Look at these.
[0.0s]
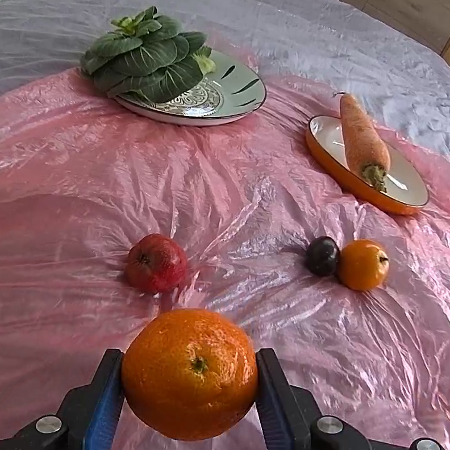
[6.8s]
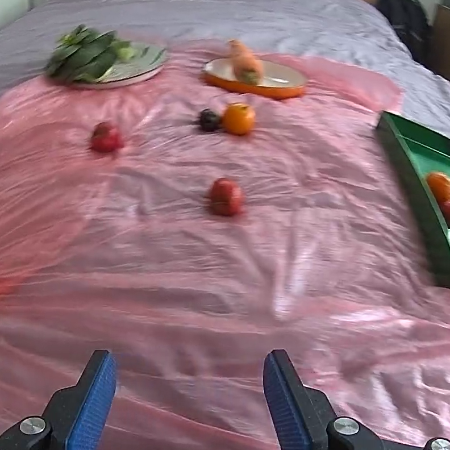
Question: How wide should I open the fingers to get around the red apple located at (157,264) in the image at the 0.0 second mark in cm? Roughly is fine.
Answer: roughly 4 cm

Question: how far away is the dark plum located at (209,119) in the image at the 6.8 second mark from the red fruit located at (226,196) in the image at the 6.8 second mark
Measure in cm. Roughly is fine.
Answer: roughly 14 cm

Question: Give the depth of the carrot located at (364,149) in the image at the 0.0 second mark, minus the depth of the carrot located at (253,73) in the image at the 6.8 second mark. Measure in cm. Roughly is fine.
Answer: -14 cm

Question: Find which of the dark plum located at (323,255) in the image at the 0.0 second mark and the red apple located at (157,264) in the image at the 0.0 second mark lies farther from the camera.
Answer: the dark plum

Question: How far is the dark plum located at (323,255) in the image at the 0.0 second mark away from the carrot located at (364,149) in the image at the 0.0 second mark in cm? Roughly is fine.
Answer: roughly 17 cm

